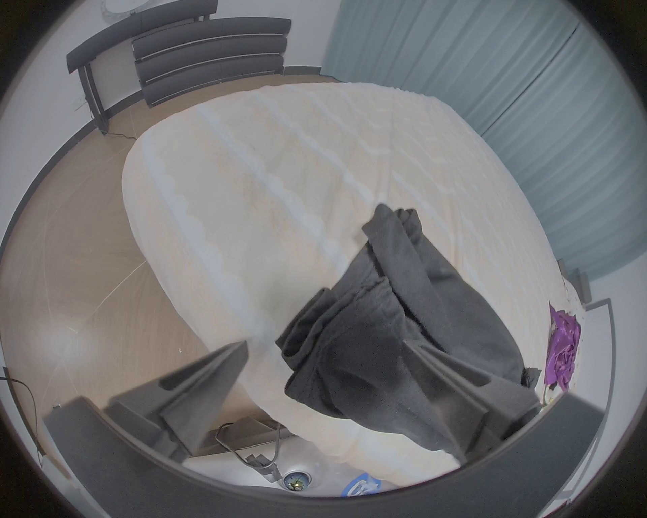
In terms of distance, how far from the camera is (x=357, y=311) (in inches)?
4.53

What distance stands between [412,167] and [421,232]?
0.143m

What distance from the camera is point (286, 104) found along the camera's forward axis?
18.7 cm

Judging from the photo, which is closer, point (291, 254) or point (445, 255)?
point (291, 254)

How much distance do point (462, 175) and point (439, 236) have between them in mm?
227

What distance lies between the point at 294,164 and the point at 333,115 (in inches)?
5.37

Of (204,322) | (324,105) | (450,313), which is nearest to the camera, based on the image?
(204,322)

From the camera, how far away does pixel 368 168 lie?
188 mm

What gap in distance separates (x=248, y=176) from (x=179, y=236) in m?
0.075

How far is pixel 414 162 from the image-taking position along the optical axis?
0.746ft

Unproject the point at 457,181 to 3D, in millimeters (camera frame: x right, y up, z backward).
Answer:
(247, 141, -254)

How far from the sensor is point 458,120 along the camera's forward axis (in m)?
0.576

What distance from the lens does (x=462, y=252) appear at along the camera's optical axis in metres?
0.185

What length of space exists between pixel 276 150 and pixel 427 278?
0.584 ft

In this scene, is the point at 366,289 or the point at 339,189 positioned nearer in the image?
the point at 366,289

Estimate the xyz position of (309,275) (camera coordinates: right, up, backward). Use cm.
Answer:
(-0.9, -1.1, -12.4)

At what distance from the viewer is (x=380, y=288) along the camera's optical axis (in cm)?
12.1

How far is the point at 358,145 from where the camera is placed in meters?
0.201

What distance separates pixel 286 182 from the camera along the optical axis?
14.6cm

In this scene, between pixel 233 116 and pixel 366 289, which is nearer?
pixel 366 289

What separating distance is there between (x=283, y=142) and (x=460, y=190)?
294 millimetres

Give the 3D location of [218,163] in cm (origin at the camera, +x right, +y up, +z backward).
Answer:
(-9.4, 8.6, -13.2)

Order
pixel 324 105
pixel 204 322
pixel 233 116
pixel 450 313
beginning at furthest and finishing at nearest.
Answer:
pixel 324 105
pixel 233 116
pixel 450 313
pixel 204 322
